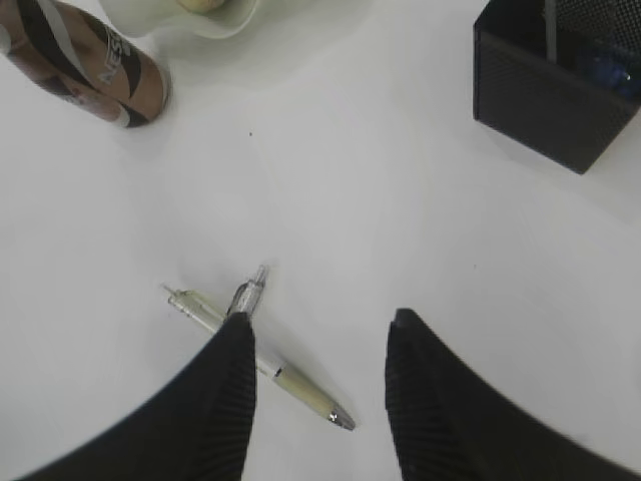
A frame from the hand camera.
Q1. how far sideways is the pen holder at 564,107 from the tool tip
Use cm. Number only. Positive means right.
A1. 11.0

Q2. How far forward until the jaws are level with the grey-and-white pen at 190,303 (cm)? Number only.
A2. 16.6

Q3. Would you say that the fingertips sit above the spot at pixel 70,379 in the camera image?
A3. yes

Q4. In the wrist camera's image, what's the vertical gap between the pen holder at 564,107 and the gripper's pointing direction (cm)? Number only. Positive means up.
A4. 2.9

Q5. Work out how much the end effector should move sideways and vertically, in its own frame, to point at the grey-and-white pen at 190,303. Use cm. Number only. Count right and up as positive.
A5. -7.8, -10.4

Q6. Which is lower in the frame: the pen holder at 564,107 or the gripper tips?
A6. the gripper tips

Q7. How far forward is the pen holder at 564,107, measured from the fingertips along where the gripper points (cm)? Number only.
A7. 11.5

